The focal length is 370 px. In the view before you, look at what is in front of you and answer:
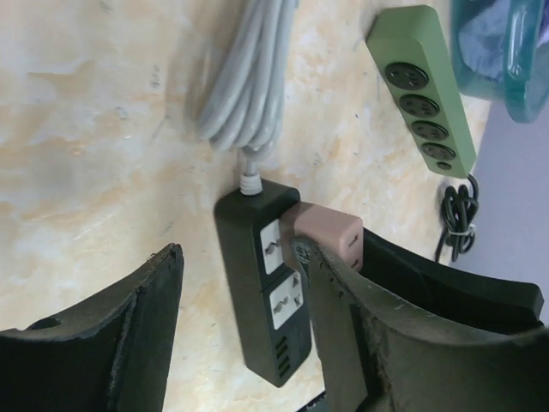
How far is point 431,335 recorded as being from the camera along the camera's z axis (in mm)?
66

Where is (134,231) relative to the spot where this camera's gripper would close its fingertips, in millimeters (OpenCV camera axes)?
(-63, -6, 45)

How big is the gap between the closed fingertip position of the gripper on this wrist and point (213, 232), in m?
0.09

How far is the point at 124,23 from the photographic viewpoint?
6.40 inches

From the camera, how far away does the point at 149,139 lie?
18.7 cm

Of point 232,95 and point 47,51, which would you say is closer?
point 47,51

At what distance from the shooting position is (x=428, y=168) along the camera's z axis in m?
0.48

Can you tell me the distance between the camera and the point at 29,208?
0.15 m

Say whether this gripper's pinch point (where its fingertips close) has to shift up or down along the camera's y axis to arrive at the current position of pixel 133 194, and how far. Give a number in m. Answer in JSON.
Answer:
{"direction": "up", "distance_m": 0.025}

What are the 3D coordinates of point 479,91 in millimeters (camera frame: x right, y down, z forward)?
(250, -141, 472)

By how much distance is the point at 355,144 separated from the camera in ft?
1.11

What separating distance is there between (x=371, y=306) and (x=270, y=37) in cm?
15.0

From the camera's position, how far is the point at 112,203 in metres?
0.18

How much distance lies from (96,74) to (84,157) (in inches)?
1.49

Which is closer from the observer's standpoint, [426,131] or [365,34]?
[365,34]

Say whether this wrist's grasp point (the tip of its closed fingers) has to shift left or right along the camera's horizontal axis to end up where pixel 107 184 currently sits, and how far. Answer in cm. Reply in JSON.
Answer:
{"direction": "left", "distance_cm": 7.0}

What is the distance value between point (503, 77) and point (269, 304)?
0.34 meters

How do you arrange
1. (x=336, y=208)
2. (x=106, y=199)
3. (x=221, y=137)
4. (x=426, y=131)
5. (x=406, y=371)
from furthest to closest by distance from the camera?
(x=426, y=131) → (x=336, y=208) → (x=221, y=137) → (x=106, y=199) → (x=406, y=371)

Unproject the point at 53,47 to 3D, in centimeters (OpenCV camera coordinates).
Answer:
(-9.1, -6.5, 14.4)

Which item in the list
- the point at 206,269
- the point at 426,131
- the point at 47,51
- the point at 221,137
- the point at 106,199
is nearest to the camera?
the point at 47,51

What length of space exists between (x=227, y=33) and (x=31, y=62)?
0.344 feet

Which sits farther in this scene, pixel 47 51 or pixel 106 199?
pixel 106 199

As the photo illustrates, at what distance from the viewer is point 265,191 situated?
9.25 inches

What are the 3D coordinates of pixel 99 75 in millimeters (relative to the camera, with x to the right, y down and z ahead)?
(-79, -59, 160)

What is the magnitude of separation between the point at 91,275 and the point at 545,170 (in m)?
0.71

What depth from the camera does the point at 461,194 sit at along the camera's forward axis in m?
0.53

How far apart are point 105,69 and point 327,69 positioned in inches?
6.74
